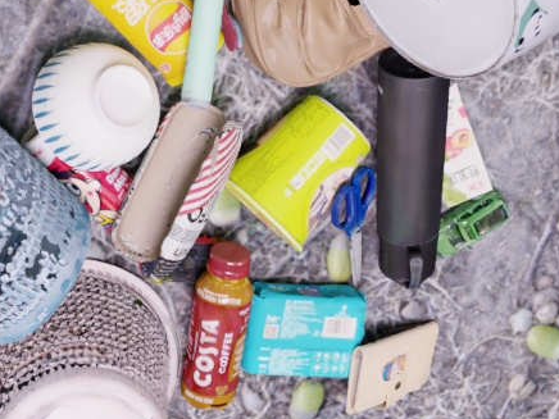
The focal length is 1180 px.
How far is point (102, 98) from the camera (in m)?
1.02
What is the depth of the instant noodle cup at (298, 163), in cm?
112.8
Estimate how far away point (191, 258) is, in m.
1.15
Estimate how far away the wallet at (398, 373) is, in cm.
123.5
